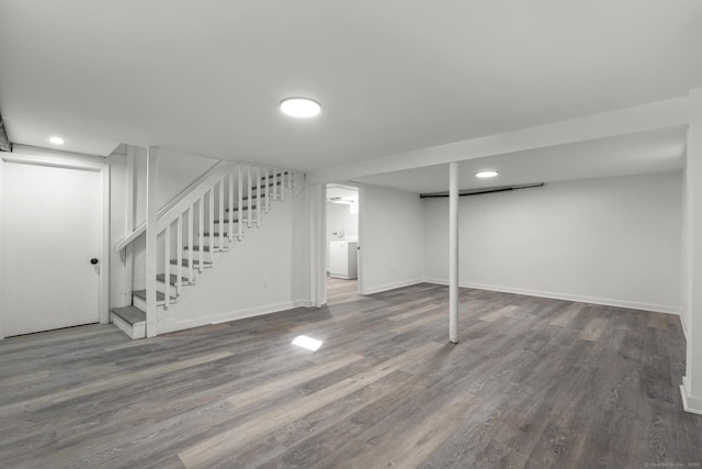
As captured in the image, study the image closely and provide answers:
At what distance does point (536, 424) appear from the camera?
7.11 ft

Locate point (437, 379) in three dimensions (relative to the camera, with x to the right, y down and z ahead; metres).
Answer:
(0.76, 1.28, 2.83)

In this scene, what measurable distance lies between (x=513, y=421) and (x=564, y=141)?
2504mm

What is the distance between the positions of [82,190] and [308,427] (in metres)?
4.53

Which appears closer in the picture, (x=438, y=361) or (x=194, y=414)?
(x=194, y=414)

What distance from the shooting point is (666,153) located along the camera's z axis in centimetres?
396

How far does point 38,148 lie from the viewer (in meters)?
4.09

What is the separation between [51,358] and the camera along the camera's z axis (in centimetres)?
326

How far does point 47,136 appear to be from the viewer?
3.64 meters

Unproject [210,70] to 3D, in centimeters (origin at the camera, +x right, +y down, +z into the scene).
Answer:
(-93, -108, 212)

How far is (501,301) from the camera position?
595 cm

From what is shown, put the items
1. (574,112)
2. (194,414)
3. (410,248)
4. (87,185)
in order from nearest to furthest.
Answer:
(194,414) < (574,112) < (87,185) < (410,248)

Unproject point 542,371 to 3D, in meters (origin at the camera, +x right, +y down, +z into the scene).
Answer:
(1.78, 1.28, 2.99)

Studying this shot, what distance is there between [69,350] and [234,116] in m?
3.09

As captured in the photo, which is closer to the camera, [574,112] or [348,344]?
[574,112]

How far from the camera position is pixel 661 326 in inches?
173

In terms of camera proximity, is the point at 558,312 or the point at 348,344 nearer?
the point at 348,344

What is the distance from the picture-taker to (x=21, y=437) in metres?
2.00

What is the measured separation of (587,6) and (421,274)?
23.1ft

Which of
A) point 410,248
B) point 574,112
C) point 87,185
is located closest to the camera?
point 574,112

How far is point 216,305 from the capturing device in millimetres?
4559

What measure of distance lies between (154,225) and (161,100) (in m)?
1.97

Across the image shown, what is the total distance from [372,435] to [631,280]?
5728mm
